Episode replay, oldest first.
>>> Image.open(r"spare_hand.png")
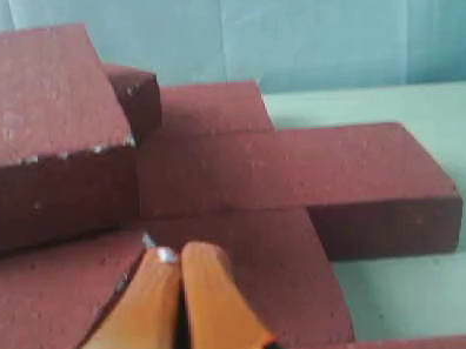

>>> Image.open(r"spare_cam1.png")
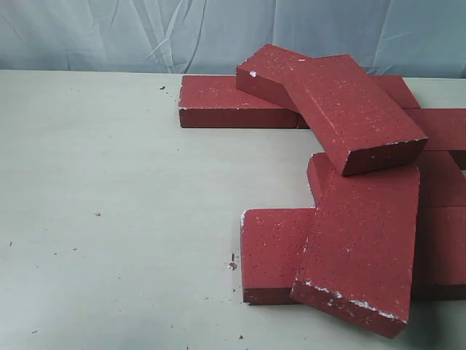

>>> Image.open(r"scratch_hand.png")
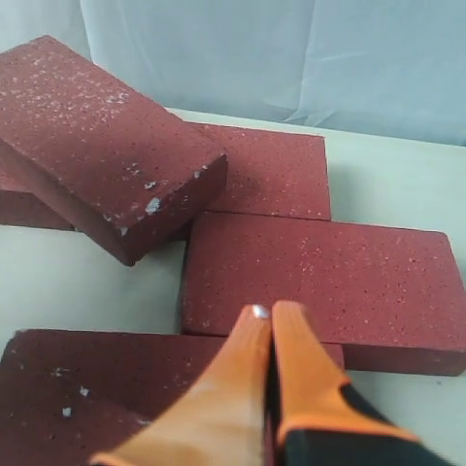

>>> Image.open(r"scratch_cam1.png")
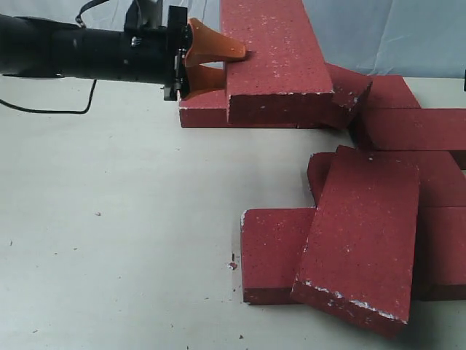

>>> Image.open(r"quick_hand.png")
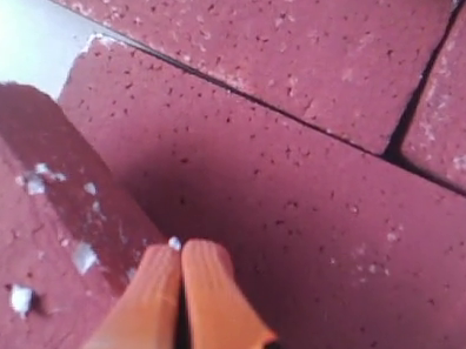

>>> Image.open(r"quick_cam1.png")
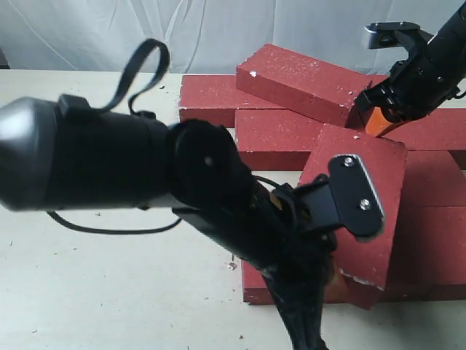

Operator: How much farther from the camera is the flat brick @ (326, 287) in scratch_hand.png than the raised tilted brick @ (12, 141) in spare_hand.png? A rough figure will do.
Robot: 4 inches
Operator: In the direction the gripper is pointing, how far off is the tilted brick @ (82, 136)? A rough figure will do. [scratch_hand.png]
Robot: 12 inches
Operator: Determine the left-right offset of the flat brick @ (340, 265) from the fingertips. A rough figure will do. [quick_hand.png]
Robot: 2 inches to the right
